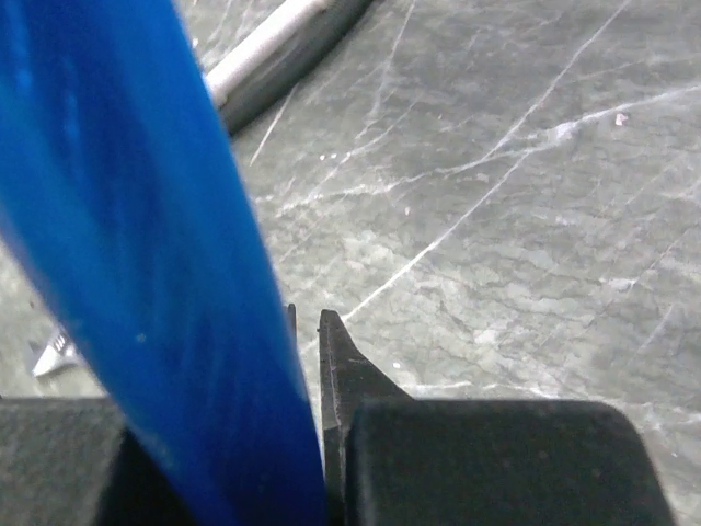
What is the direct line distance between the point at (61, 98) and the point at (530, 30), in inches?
Around 14.6 in
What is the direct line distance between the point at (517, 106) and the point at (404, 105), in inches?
Around 3.3 in
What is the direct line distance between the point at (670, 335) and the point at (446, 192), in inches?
Around 6.0 in
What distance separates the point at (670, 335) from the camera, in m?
Around 0.250 m
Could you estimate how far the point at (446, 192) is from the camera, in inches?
Around 13.0 in
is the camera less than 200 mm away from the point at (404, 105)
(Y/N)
N
